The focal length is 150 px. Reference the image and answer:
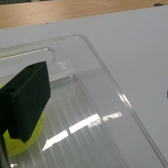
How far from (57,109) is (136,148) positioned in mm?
111

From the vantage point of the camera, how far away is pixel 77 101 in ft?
0.68

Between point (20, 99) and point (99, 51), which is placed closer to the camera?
point (20, 99)

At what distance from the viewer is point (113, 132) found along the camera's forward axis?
19.2cm

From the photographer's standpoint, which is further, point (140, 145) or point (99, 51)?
point (99, 51)

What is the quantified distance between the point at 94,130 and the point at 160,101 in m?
0.12

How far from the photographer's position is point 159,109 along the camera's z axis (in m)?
0.22

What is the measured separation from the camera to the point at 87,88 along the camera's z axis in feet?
0.72

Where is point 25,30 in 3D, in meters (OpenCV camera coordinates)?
(-0.099, -0.090, 0.270)

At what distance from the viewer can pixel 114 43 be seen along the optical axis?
282mm

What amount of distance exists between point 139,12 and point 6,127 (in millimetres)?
377

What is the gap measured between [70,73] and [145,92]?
120 mm

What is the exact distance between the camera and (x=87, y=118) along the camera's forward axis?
7.75 inches

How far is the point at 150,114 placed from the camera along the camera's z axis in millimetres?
214

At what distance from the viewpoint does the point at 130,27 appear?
31.8 cm

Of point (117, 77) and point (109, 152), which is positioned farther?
point (117, 77)

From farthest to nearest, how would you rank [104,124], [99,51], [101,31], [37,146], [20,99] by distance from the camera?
[101,31]
[99,51]
[104,124]
[37,146]
[20,99]

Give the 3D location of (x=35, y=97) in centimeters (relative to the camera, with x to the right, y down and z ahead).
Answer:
(-2.6, 0.8, 8.6)

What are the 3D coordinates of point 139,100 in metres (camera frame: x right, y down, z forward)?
(0.084, 0.025, 0.224)

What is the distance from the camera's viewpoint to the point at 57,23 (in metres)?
0.29

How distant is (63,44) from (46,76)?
9.3 cm

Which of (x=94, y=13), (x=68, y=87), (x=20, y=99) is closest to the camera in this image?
(x=20, y=99)
